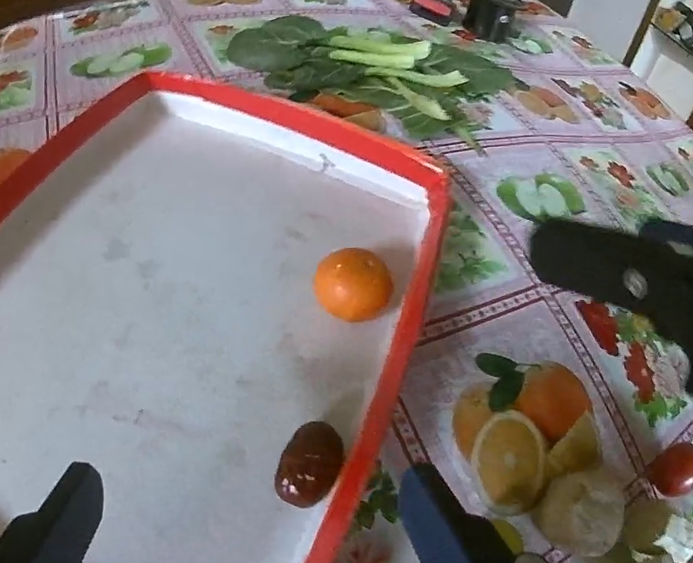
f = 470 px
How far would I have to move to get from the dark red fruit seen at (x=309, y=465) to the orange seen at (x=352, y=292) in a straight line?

0.072 m

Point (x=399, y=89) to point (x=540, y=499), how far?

0.279 m

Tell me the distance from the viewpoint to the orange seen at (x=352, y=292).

0.189 m

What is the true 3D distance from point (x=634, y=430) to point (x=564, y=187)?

0.185 m

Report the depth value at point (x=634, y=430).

0.214 m

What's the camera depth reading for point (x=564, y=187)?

0.325 m

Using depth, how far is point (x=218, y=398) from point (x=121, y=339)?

0.049 m

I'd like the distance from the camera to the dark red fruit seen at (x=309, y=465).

0.147 m

